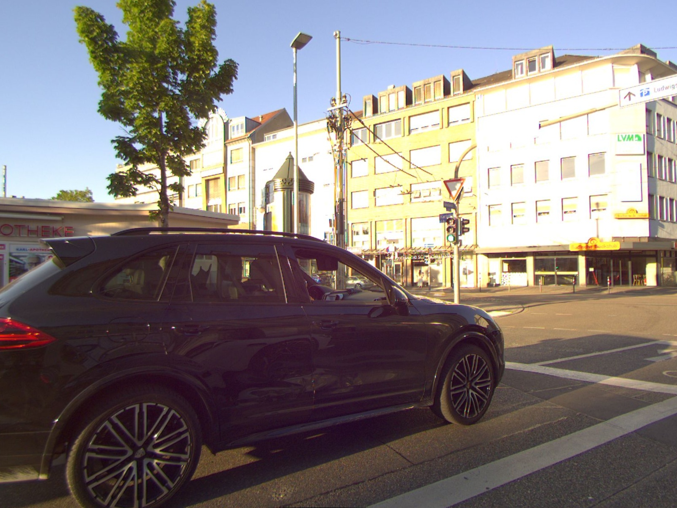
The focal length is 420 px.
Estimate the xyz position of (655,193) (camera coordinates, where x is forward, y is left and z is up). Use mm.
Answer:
(33465, -24518, 4488)

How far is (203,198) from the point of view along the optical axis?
5477 centimetres

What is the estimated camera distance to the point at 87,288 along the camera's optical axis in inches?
92.7

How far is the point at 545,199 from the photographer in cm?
3398

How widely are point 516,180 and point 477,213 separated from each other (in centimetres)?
753

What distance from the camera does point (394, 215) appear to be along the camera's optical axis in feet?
134

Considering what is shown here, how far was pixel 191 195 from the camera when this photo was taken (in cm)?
5657

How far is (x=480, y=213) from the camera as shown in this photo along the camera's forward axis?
36.5m

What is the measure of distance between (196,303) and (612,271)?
136ft

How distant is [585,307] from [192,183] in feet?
170

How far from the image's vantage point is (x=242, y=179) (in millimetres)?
51686

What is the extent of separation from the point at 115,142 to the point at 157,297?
7.45 m

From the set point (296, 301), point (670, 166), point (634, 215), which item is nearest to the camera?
point (296, 301)

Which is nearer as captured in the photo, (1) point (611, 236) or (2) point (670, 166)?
(1) point (611, 236)

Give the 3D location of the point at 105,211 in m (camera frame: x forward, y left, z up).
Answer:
(16.41, 9.42, 1.63)

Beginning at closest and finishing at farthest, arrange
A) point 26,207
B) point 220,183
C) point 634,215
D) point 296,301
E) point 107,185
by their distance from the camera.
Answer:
point 296,301 → point 107,185 → point 26,207 → point 634,215 → point 220,183

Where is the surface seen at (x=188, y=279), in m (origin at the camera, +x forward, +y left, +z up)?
(2.87, 1.06, -0.17)

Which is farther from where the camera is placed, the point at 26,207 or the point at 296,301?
the point at 26,207

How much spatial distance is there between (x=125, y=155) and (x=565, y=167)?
3848 centimetres

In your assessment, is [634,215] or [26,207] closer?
[26,207]

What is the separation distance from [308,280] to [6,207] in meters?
15.8

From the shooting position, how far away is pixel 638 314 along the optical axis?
12.5 metres

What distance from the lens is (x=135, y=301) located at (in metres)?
2.49
